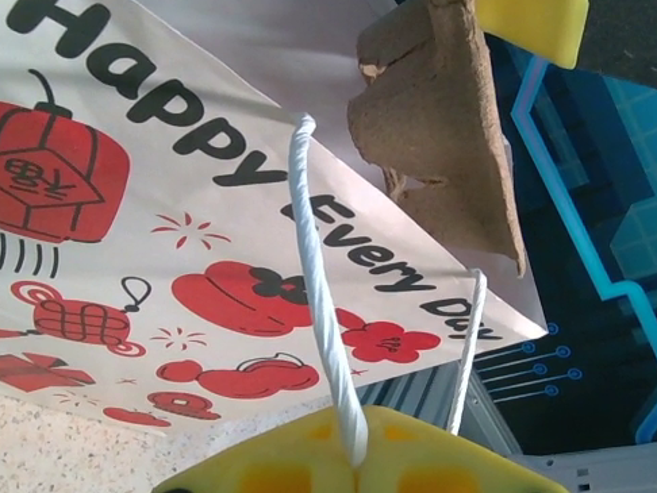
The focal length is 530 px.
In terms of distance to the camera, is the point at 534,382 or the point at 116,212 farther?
the point at 534,382

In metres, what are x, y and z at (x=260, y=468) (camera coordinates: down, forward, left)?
(0.030, 0.071, 0.009)

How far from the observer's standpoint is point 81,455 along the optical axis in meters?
0.313

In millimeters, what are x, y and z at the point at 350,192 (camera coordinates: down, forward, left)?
(-14, 137, -6)

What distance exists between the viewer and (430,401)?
0.618 meters

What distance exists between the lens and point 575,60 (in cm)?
13.0

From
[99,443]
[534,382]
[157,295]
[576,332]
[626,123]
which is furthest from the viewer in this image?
[534,382]

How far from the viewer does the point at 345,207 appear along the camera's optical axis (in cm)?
14.2

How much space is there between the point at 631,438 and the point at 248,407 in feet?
2.021

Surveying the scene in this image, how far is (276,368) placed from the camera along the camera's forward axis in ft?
0.785

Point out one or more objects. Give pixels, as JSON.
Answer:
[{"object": "white cord handle", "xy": [323, 282]}]

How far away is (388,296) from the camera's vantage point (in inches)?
7.08

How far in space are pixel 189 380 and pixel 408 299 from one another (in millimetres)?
129

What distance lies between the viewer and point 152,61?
4.28 inches

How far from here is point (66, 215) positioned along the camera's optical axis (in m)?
0.152

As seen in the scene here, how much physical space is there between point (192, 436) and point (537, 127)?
45.1 cm

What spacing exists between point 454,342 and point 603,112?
429mm

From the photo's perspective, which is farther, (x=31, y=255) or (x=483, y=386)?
(x=483, y=386)
